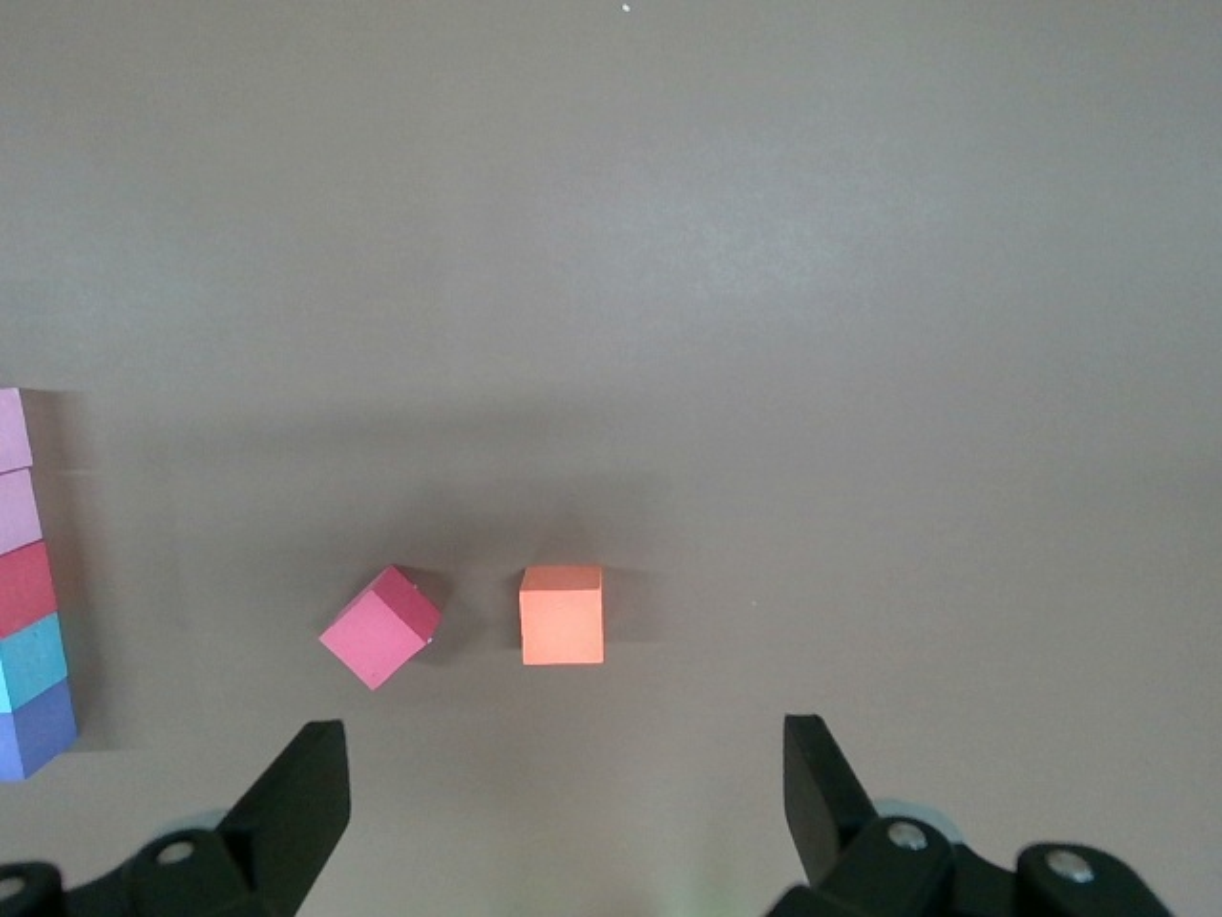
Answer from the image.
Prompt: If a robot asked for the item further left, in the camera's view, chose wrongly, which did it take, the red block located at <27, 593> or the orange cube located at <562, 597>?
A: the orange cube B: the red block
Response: A: the orange cube

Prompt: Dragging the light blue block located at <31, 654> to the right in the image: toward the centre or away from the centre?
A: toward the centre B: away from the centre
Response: A: toward the centre

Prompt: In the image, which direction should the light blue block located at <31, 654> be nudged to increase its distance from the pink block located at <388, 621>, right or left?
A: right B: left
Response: B: left

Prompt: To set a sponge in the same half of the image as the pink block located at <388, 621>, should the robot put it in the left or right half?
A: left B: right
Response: A: left

